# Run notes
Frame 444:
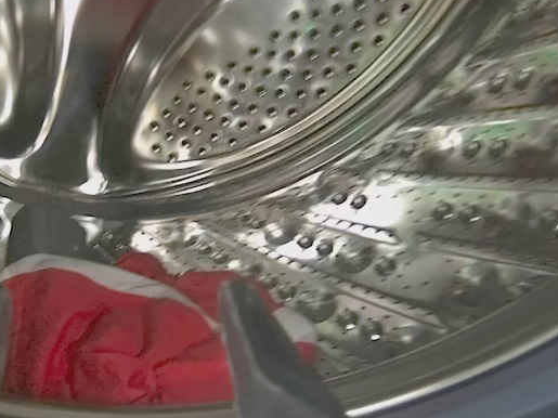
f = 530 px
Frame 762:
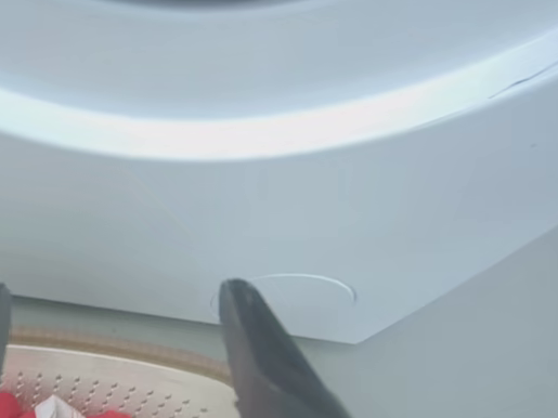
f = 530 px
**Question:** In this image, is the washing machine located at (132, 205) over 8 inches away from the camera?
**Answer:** yep

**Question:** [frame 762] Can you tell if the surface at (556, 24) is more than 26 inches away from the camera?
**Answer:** nope

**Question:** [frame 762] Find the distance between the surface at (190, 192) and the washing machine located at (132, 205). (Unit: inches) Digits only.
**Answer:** 1.5

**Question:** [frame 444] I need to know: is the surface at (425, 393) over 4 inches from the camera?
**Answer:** yep

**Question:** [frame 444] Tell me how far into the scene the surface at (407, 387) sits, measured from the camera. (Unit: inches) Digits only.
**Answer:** 8.5

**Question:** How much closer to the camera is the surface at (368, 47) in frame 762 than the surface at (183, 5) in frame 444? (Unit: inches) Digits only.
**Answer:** 4.6

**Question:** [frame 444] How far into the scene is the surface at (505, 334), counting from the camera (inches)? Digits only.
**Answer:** 8.4

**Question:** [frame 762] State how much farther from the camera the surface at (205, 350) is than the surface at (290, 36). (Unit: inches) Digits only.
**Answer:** 8.3

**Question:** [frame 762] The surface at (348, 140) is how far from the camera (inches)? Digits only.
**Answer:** 11.8

